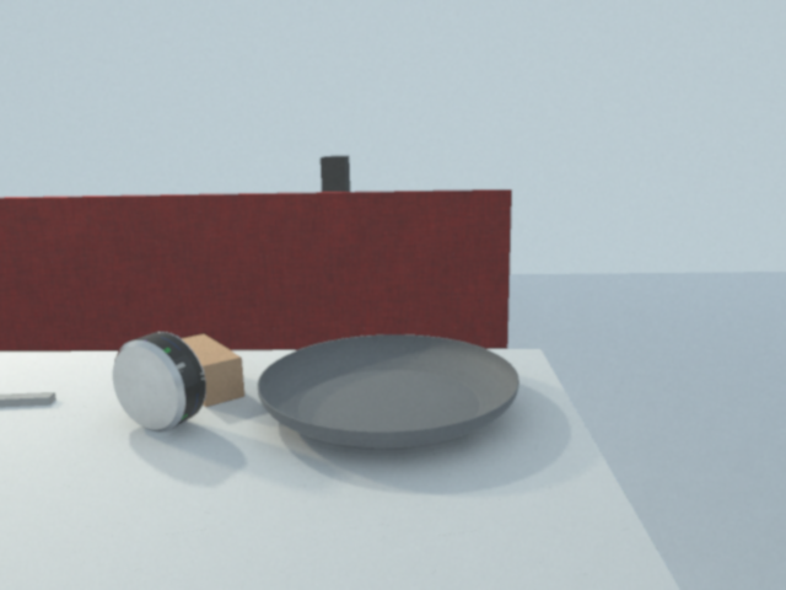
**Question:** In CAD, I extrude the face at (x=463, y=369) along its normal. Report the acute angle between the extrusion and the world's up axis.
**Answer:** 26 deg.

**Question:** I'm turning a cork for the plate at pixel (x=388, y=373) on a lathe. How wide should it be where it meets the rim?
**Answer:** 9.6 inches.

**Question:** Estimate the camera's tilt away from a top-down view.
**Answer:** 76 deg.

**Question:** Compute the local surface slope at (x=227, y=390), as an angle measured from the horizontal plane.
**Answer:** 90 deg.

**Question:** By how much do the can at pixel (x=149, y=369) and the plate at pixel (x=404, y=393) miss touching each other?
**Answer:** 1.8 inches.

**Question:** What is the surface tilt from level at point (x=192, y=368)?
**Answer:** 65 deg.

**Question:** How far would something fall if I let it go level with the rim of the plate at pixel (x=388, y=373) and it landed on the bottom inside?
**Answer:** 1.1 inches.

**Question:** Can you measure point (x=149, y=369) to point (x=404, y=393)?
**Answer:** 9.5 inches.

